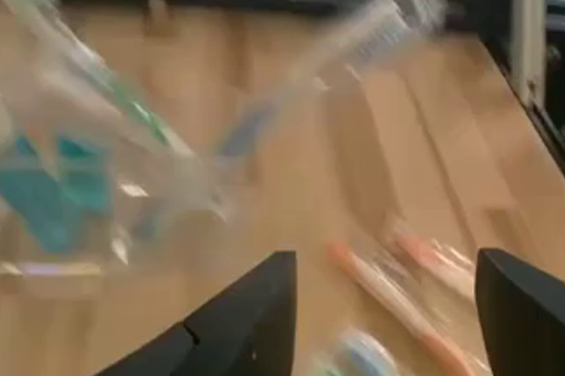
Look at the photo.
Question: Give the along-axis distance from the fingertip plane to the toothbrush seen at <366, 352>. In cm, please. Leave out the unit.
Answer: 14.2

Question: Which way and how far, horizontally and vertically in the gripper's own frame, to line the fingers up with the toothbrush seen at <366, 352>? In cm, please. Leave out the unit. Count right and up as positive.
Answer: 0.2, -13.2

